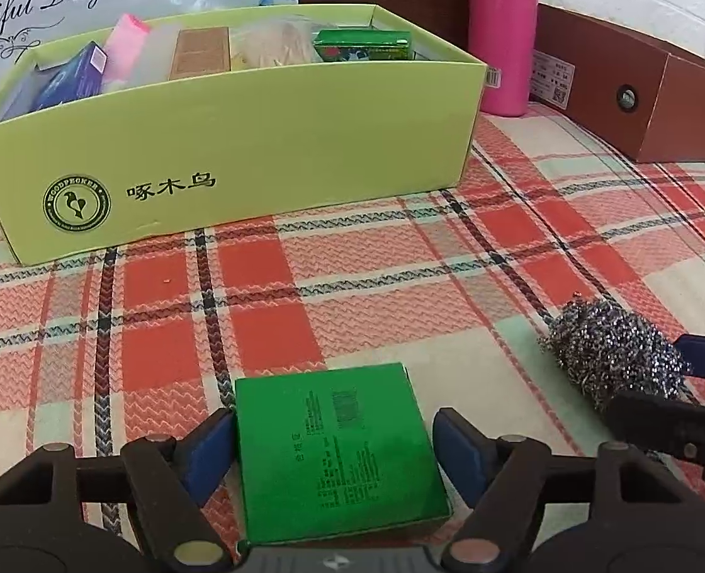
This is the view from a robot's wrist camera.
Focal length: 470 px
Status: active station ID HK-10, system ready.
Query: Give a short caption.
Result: Gripper at a green box on plaid cloth
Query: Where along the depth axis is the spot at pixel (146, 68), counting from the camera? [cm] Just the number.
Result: 24.8
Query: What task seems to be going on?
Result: Picking up or placing a green box
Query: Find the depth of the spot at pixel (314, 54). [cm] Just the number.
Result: 25.8
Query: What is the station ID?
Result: The station ID is HK-10.
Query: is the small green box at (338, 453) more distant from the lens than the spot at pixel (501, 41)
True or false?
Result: False.
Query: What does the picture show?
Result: A gripper's jaws are around a green box on a red plaid tablecloth, with a metal scourer to the right and an open light-green box of assorted items behind.
